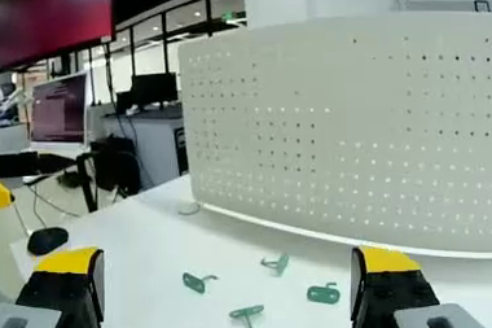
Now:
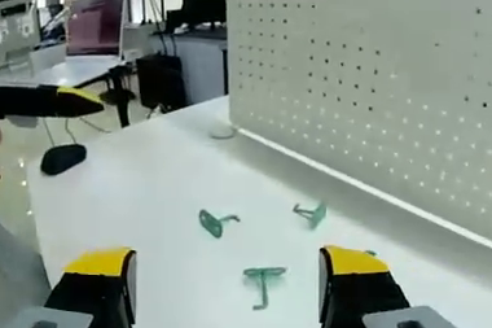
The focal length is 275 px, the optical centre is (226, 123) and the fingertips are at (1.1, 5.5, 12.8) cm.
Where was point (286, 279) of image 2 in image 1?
[266, 314]
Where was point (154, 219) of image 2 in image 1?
[144, 285]
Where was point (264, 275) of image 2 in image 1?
[247, 314]
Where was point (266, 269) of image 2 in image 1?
[248, 308]
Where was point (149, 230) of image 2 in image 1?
[141, 294]
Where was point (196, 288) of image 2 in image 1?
out of view
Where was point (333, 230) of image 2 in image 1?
[297, 272]
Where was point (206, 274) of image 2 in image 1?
[198, 321]
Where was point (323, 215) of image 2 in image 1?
[286, 263]
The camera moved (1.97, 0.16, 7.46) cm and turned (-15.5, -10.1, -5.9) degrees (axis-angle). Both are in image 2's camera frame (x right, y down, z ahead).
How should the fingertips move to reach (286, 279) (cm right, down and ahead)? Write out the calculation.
In image 1: (266, 314)
Lens distortion: too large to triangulate
Depth by eye ≈ 24.9 cm
Right of the camera ≈ 6.3 cm
Down from the camera ≈ 16.3 cm
From the fingertips = (right, down, depth) - fingertips = (6.3, 16.3, 24.9) - (1.1, 5.5, 12.8) = (5.2, 10.8, 12.1) cm
Would closing now pinch that exact spot? no
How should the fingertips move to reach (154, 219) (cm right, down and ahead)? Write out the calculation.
In image 1: (144, 285)
Lens distortion: too large to triangulate
Depth by eye ≈ 34.0 cm
Right of the camera ≈ -9.6 cm
Down from the camera ≈ 12.7 cm
From the fingertips = (right, down, depth) - fingertips = (-9.6, 12.7, 34.0) - (1.1, 5.5, 12.8) = (-10.7, 7.2, 21.2) cm
Would closing now pinch that exact spot? no
